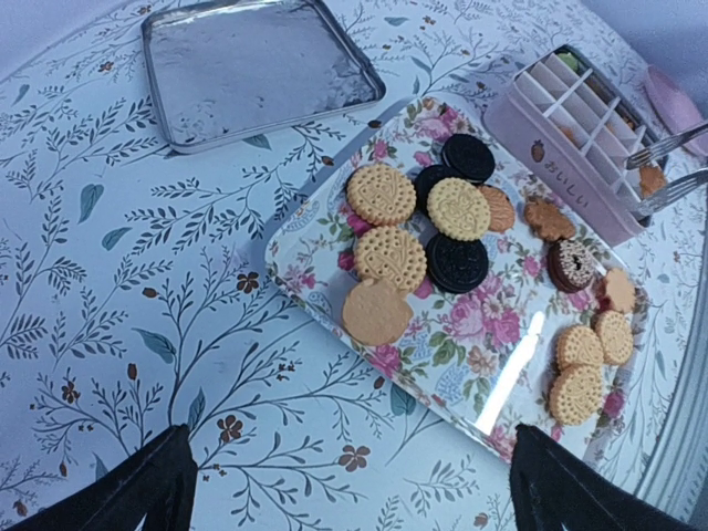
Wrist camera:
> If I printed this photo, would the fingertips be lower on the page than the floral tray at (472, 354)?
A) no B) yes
B
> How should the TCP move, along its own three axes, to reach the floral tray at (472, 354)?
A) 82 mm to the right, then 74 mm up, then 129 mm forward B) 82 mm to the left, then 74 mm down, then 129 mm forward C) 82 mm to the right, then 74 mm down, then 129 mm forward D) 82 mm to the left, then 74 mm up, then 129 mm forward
C
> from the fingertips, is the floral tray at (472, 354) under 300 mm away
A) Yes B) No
A
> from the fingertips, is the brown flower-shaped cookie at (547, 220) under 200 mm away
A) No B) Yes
A
